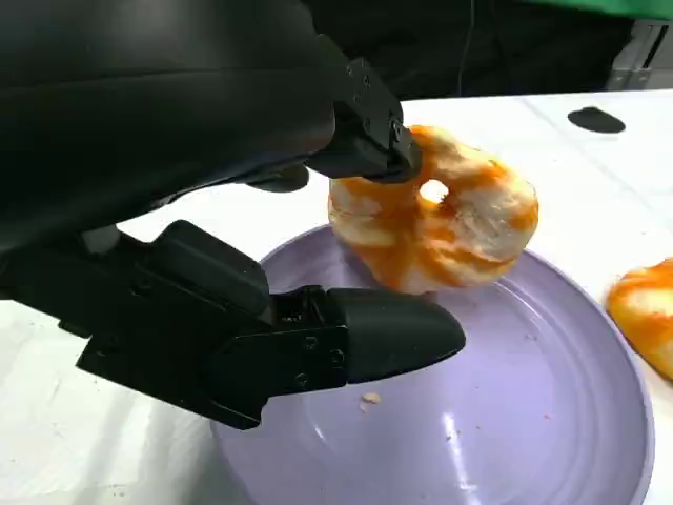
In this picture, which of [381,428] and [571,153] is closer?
[381,428]

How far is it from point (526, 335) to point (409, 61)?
590 mm

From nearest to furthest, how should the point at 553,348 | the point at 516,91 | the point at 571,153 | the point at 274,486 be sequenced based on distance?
the point at 274,486 → the point at 553,348 → the point at 571,153 → the point at 516,91

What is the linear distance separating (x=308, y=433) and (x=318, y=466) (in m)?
0.01

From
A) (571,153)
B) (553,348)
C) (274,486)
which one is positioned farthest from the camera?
(571,153)

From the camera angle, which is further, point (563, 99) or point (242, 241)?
point (563, 99)

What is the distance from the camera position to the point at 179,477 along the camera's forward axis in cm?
17.6

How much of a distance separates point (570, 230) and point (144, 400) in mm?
301

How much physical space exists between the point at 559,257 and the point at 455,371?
0.13 metres

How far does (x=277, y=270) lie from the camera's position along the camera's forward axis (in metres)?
0.24

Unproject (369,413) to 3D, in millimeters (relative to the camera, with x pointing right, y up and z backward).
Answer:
(13, -75, -194)

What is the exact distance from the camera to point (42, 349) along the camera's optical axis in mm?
223

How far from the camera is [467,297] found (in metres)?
0.25

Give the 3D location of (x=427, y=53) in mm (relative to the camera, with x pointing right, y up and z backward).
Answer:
(141, 334, -682)

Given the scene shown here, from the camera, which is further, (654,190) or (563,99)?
(563,99)

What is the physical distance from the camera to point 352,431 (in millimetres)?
188

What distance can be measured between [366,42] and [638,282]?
568 mm

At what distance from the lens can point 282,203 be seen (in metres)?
0.33

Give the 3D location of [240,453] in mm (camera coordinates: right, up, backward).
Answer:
(-40, -78, -160)

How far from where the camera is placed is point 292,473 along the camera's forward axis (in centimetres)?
16.6

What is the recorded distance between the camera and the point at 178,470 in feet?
0.58

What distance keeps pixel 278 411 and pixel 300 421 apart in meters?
0.01

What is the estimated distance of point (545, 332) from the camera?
22.4 cm
